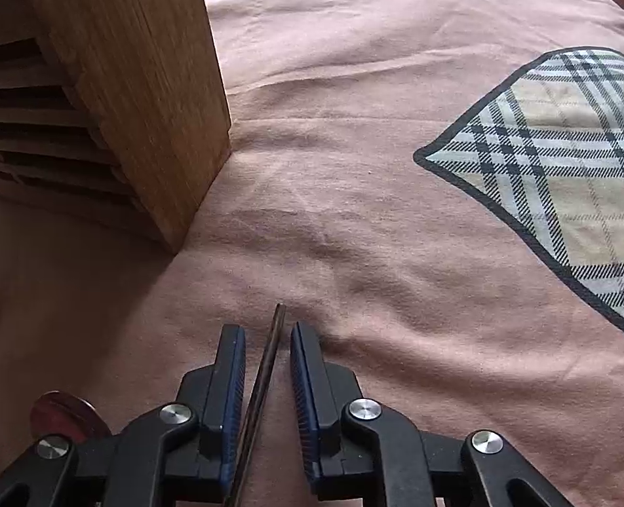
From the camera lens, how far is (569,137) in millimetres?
164

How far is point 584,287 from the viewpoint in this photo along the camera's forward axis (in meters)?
0.13

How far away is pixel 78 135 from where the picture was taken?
0.10 metres

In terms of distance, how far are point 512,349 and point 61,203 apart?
7.07 inches

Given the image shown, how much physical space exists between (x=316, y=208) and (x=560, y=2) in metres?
0.30

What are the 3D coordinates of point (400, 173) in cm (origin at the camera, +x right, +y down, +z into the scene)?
(3.6, -3.2, 16.1)

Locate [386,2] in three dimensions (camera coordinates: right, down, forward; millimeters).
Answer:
(57, -172, 239)

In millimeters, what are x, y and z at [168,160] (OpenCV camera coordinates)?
(-48, -31, 127)

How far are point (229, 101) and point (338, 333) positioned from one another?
0.13m

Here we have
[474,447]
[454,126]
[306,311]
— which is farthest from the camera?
[454,126]

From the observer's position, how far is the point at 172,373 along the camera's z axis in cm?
12.2

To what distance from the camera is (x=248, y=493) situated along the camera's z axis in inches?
4.02

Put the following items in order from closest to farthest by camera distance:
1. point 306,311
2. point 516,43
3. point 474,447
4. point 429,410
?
point 474,447 < point 429,410 < point 306,311 < point 516,43

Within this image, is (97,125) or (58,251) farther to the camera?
(58,251)

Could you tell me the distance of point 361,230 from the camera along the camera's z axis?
148 mm

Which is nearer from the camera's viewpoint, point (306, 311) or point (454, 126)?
point (306, 311)

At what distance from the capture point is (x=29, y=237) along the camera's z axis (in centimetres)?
15.4

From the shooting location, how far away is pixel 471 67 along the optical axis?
19.7 cm

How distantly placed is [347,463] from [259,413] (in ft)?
0.17

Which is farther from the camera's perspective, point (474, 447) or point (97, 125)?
point (97, 125)

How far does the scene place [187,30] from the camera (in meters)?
0.11

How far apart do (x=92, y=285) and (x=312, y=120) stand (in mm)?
120

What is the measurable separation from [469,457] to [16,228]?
0.20 m
